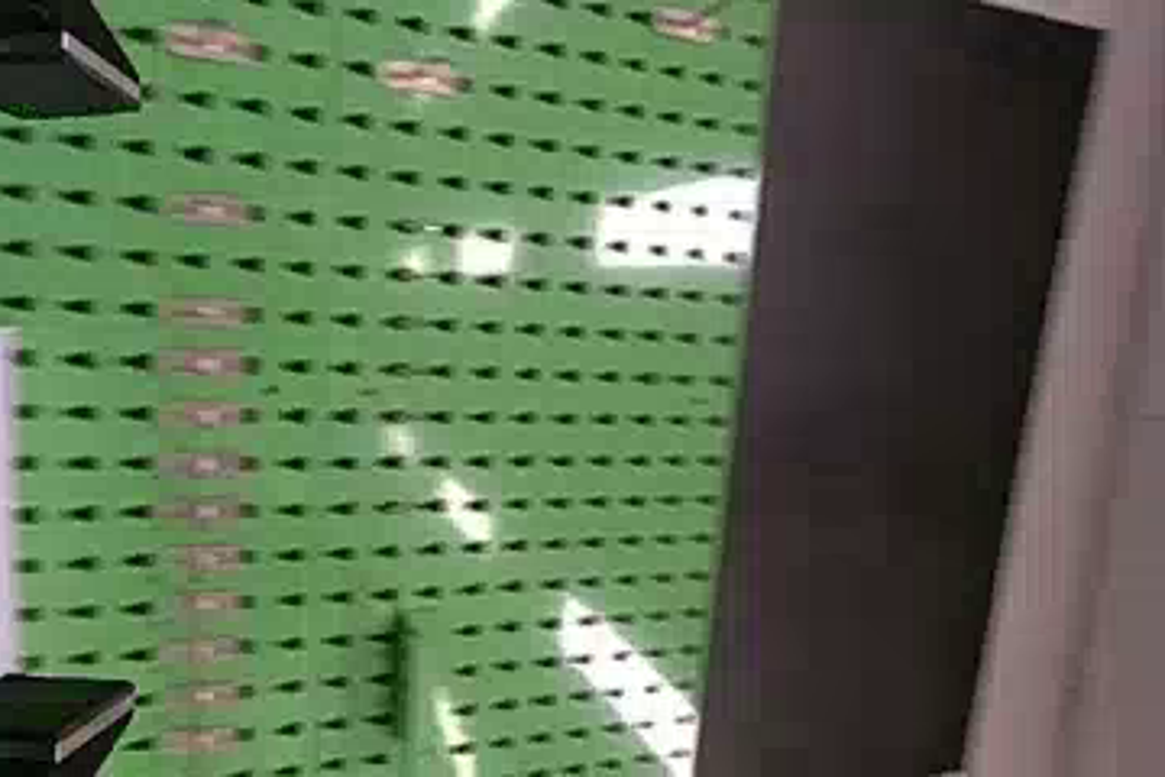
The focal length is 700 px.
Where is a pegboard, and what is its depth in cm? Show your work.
Pixel: (360, 276)
Edges: (21, 388), (732, 388)
Size in the image = 732 - 21 = 711 px
Actual size ≈ 76.5 cm
Depth = focal length · actual size / size in the image = 700 · 76.5 / 711 = 75.3 cm
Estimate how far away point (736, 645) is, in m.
1.01
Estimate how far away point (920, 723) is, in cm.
113.9
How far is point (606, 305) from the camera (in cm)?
79.8
